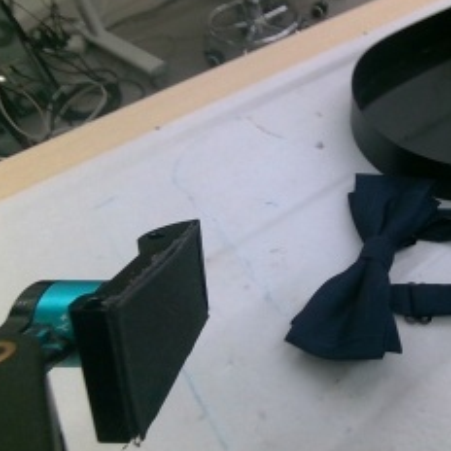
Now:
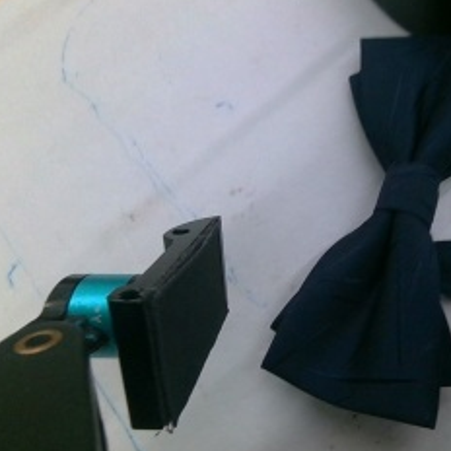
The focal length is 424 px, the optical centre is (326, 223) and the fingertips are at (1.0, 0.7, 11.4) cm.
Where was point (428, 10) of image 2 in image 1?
[393, 163]
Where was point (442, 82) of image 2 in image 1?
[398, 197]
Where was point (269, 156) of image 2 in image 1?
[296, 232]
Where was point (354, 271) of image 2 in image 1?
[342, 290]
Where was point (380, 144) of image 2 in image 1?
[362, 227]
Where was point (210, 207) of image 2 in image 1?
[258, 257]
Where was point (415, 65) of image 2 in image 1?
[384, 188]
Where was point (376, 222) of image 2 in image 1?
[357, 265]
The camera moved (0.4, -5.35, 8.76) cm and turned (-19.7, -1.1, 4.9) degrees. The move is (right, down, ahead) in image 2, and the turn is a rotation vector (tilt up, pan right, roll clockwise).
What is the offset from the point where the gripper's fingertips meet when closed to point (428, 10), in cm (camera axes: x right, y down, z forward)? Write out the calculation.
Same point in image 1: (393, 163)
Lens distortion: small
With the camera's turn undone = (393, 163) rotated by (19.7, 1.1, -4.9) degrees = (397, -7)
Parallax in x = 397 - 428 = -31 px
Pixels from centre = 397 - 326 = 71 px
Depth = (focal length × move right - pixels from centre × move ahead) / parallax = (424 × 0.4 - 71 × 8.76) / (-31) = (169.6 - 621.96) / (-31) = -452.36 / (-31) = 14.6 cm
Right of the camera = (x - centre x) × depth / focal length = (428 - 326) × 14.6 / 424 = 3.5 cm
Down from the camera = (y - centre y) × depth / focal length = (10 - 223) × 14.6 / 424 = -7.3 cm
Offset = (right, down, depth) - fingertips = (3.5, -7.3, 14.6) - (1.0, 0.7, 11.4) = (2.5, -8.0, 3.2) cm
Between the fingers? no
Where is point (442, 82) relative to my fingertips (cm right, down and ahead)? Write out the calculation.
Same point in image 1: (398, 197)
Lens distortion: small
With the camera's turn undone = (398, 197) rotated by (19.7, 1.1, -4.9) degrees = (404, 34)
Parallax in y = 34 - 82 = -48 px
Pixels from centre = 34 - 223 = -189 px
Depth = (focal length × move down - pixels from centre × move ahead) / parallax = (424 × (-5.35) - (-189) × 8.76) / (-48) = (-2268.4 - (-1655.64)) / (-48) = -612.76 / (-48) = 12.8 cm
Right of the camera = (x - centre x) × depth / focal length = (442 - 326) × 12.8 / 424 = 3.5 cm
Down from the camera = (y - centre y) × depth / focal length = (82 - 223) × 12.8 / 424 = -4.3 cm
Offset = (right, down, depth) - fingertips = (3.5, -4.3, 12.8) - (1.0, 0.7, 11.4) = (2.5, -5.0, 1.4) cm
Between the fingers? no
